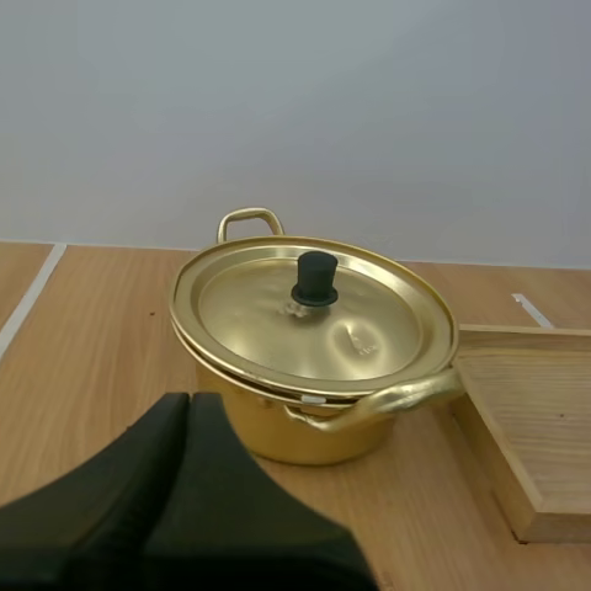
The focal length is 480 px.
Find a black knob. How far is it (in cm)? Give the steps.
Location: (315, 278)
Opposite edges: (314, 307), (316, 251)
Size in pixels = √((316 - 314)² + (307 - 251)²) = 56 px
Actual size ≈ 3.2 cm
Distance from the camera = focal length × actual size / size in pixels = 480 × 3.2 / 56 = 27.4 cm
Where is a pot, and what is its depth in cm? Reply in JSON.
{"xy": [315, 424], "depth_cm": 22.8}
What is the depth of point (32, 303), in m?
0.398
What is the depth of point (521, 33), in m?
0.392
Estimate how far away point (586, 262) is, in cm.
51.2
